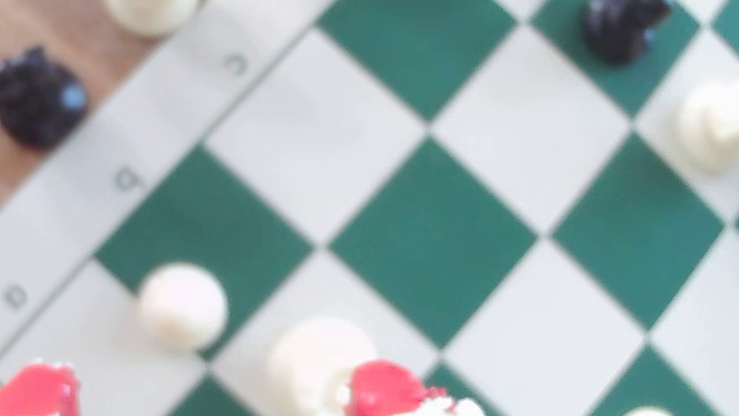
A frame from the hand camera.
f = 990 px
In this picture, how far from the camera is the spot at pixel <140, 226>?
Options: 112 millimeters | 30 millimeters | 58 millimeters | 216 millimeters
216 millimeters
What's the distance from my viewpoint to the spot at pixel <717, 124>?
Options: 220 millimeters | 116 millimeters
220 millimeters
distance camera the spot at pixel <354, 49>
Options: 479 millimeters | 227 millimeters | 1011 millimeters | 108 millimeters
227 millimeters
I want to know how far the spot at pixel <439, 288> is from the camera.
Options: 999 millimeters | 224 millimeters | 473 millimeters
224 millimeters
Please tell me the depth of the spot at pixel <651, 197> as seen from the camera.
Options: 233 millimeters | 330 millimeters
233 millimeters
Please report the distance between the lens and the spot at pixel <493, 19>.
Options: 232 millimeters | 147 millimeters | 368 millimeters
232 millimeters
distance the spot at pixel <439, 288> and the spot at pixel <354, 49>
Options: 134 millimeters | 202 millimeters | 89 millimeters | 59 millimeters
59 millimeters
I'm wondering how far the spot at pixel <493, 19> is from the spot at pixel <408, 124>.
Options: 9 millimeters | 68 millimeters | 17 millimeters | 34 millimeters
34 millimeters
